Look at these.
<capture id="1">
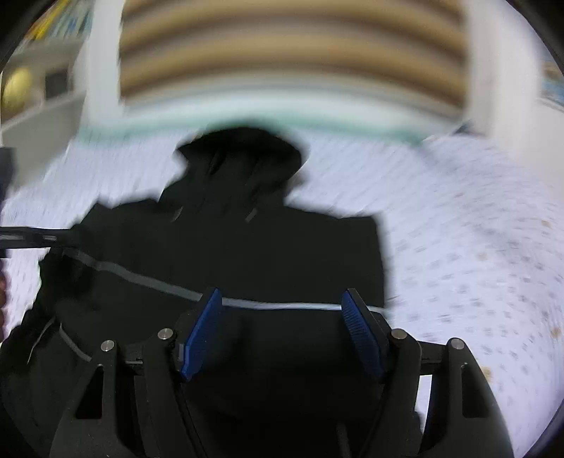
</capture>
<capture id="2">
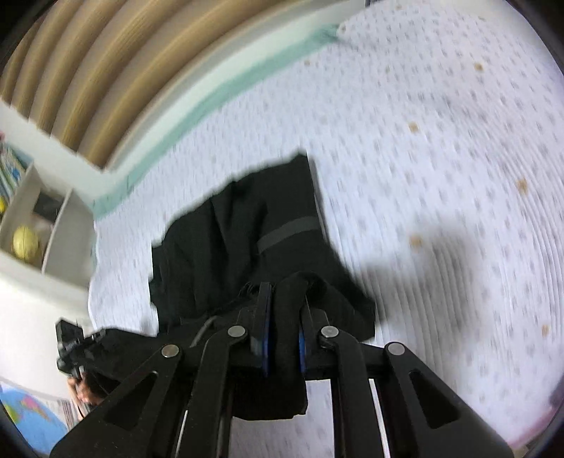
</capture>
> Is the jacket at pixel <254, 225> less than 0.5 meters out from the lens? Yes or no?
Yes
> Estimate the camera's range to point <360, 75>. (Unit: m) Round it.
Around 0.40 meters
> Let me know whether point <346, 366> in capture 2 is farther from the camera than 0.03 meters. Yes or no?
Yes
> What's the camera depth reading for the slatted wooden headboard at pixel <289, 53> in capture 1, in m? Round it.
Around 0.50 meters
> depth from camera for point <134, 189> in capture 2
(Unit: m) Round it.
Around 0.89 meters
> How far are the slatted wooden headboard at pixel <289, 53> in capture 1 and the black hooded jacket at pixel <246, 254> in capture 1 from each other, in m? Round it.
Around 0.63 meters
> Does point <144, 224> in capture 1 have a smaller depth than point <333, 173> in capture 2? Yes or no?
Yes
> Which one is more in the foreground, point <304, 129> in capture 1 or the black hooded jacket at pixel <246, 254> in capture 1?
The black hooded jacket at pixel <246, 254> in capture 1
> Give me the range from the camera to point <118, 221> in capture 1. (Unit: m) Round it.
Around 0.31 meters
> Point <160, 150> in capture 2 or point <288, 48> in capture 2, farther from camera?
Point <160, 150> in capture 2
